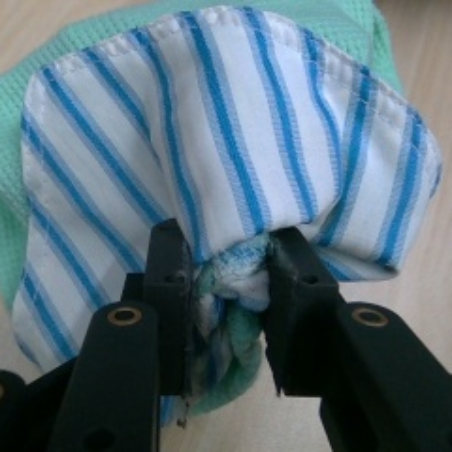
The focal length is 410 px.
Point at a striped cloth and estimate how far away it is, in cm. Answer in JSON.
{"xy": [211, 123], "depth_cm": 8.9}
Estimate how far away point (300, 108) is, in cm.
9.1
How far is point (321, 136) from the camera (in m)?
0.09
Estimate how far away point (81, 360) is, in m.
0.06
